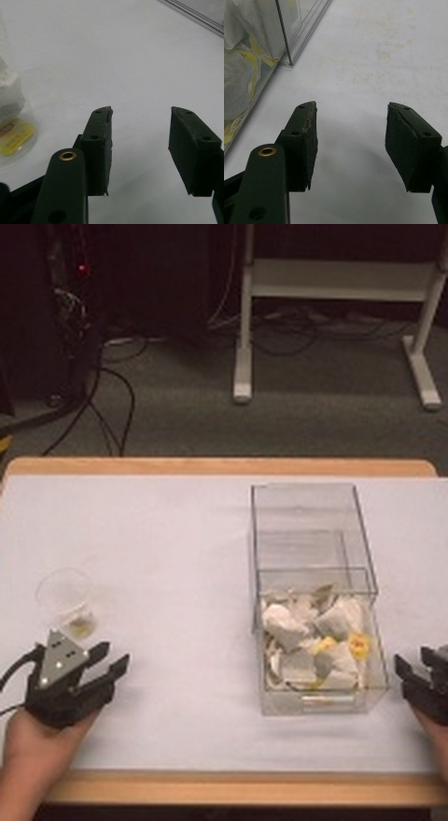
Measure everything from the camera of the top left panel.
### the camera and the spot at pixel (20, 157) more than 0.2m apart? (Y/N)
N.

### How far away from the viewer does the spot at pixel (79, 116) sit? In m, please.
Approximately 0.165m.

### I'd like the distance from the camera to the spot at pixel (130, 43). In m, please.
0.234m or so.

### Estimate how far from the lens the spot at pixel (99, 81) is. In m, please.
Maybe 0.192m.

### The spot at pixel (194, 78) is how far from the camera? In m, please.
That's 0.193m.

